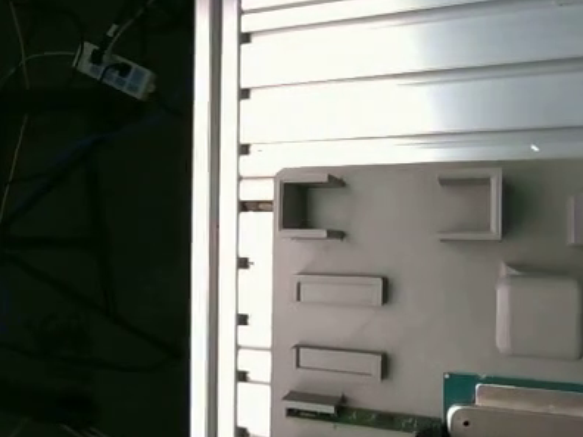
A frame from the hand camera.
Question: Quick one: how much further out is point column 93, row 89 than the grey tray near column 410, row 265? No need to be exact. Reply in plain English.
Answer: 1.0 metres behind.

Question: Is point column 52, row 367 located more distant from the camera compared to point column 505, row 417?
Answer: yes

Question: please estimate depth for point column 177, row 196
No need to be exact. Reply in plain English.
Answer: Somewhere near 1.3 metres.

